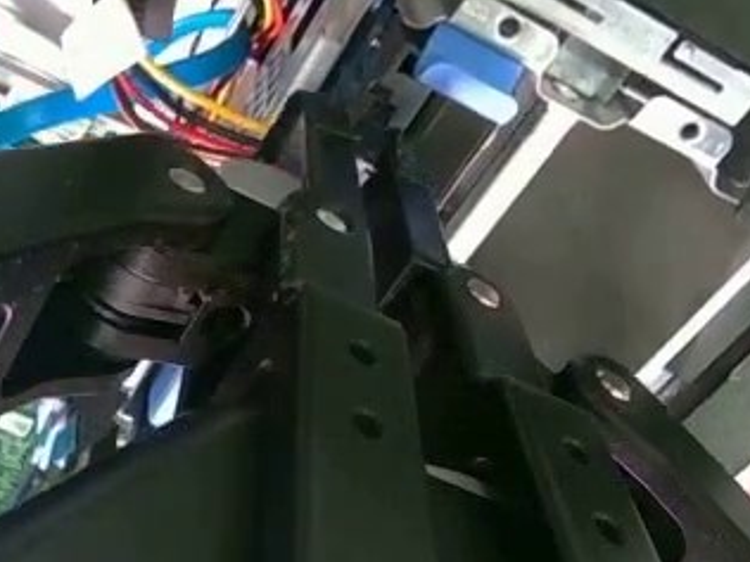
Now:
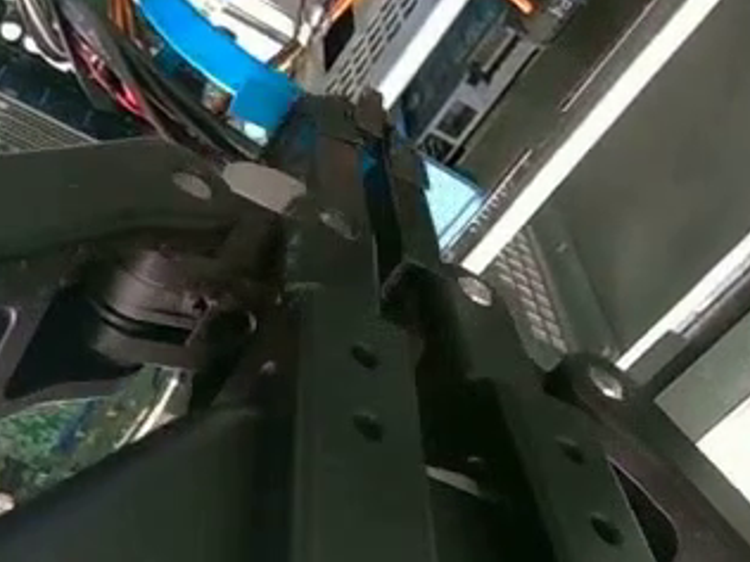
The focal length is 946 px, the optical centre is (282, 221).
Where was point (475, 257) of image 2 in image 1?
hidden
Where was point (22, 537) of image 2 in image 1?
on the gripper
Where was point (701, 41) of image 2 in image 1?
[594, 152]
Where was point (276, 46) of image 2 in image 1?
hidden
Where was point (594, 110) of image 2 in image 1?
hidden
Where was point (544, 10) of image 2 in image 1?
hidden
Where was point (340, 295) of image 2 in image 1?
on the gripper
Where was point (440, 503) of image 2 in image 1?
on the gripper
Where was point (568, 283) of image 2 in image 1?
hidden
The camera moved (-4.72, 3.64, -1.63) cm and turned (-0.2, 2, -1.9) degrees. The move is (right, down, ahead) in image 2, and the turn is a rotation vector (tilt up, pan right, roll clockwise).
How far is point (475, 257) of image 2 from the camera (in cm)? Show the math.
In image 1: hidden, so can't triangulate
Depth: about 21.4 cm
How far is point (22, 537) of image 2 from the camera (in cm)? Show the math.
In image 1: it moves with the camera, so can't triangulate
Depth: about 6.5 cm
